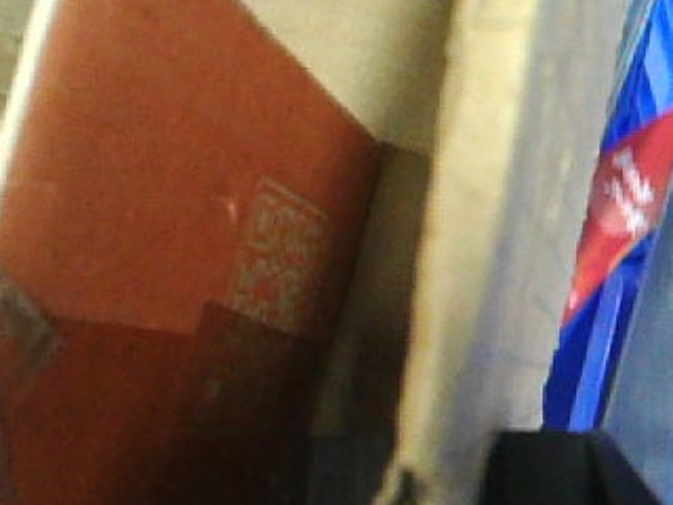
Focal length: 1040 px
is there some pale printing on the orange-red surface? yes, there is
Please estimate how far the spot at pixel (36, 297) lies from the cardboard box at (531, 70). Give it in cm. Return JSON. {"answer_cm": 5.6}
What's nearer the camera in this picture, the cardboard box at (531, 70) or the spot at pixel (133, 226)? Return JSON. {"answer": "cardboard box at (531, 70)"}
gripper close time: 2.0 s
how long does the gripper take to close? 2.0 s
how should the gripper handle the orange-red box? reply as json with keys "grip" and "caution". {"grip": "hold it gently by opposite sides", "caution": "don't squeeze hard enough to crush it"}
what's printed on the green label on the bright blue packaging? the label on the blue packaging is red, not green, and its white print is too blurry to read.
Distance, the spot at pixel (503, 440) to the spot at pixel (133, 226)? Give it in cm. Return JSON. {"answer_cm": 4.9}
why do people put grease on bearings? grease cuts friction and wear so the bearing turns smoothly and lasts longer.
